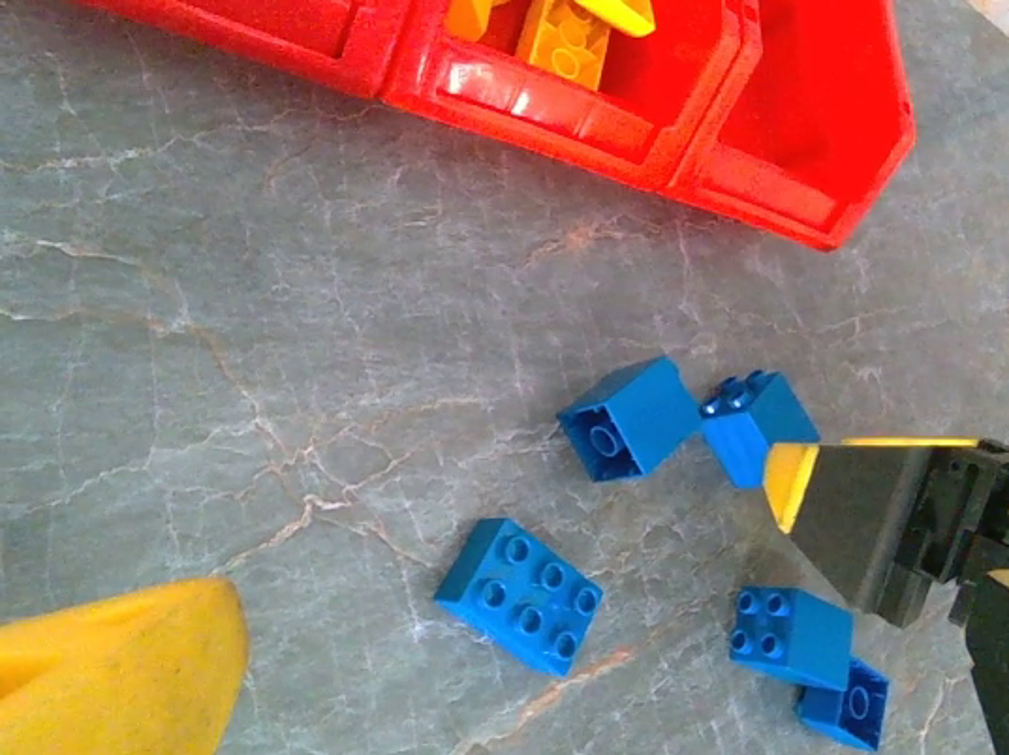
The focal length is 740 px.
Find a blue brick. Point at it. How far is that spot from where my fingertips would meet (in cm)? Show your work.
Where the fingertips would meet: at (601, 613), depth ≈ 9.4 cm
Blue brick: at (508, 586), depth ≈ 23.8 cm
Ahead = object depth − fingertip depth = 23.8 − 9.4 = 14.4 cm
Right of the fingertips ≈ -2.8 cm
Down from the fingertips ≈ 4.5 cm
Straight-line distance = √(ahead² + right² + down²) = √(14.4² + (-2.8)² + 4.5²) = 15.3 cm
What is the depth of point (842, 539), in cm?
24.9
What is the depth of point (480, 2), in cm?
28.1
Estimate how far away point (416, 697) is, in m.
0.23
